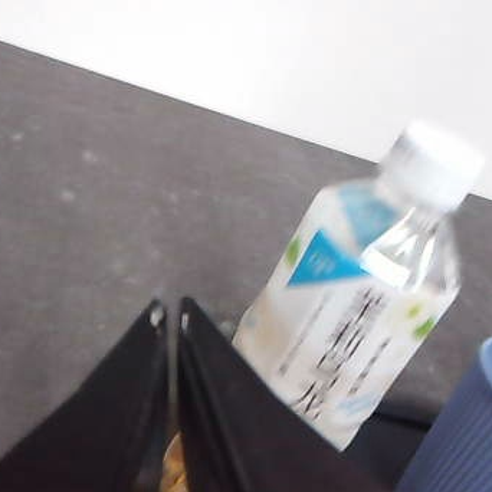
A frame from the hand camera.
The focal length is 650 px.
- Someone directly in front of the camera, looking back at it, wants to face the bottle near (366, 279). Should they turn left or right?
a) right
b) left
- b
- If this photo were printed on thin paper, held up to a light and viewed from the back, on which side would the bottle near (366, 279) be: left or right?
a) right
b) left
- b
